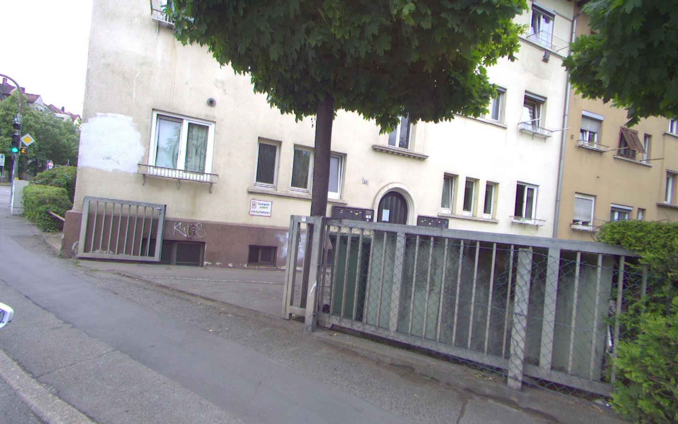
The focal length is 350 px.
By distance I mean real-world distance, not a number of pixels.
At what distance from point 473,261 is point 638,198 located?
15470mm

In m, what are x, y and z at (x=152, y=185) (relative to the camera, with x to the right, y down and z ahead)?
(-3.83, -0.70, 7.07)

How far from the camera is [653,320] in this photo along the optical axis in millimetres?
2423

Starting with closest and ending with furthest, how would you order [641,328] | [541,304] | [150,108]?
[641,328], [541,304], [150,108]

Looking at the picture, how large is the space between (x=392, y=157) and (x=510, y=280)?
6.81 m

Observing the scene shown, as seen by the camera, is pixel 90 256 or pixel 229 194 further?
pixel 229 194

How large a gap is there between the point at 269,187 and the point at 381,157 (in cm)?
307

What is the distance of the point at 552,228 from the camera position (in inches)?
487

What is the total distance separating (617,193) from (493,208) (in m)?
6.41

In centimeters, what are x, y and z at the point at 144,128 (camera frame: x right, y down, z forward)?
(-392, -178, 698)

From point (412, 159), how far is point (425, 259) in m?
6.69

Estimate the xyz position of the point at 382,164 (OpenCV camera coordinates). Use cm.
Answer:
(113, -147, 934)

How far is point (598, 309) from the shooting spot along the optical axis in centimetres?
278

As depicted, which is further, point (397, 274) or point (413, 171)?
point (413, 171)

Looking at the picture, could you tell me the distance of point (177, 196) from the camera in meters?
7.25

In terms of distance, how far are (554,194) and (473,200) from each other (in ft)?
12.2

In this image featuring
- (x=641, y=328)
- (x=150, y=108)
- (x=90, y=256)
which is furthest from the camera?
(x=150, y=108)

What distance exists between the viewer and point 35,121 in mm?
53525

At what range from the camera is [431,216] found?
1007cm

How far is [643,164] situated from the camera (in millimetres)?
14175

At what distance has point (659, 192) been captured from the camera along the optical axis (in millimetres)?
14686

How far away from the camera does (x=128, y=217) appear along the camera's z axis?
22.3 feet

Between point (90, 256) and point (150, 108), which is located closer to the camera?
point (90, 256)
